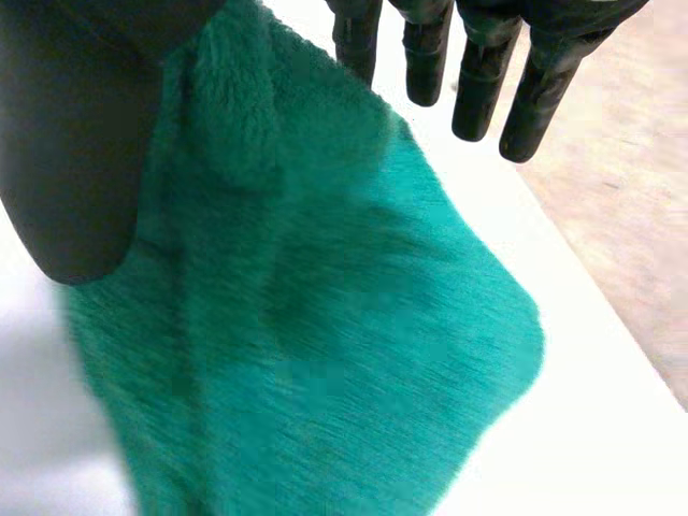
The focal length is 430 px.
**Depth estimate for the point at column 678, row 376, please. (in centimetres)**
53.0cm.

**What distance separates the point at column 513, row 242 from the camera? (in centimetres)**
47.5cm.

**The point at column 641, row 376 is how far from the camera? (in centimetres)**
48.4cm.

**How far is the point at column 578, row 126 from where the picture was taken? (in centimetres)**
66.2cm.

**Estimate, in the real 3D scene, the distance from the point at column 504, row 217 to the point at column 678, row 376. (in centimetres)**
30.3cm.

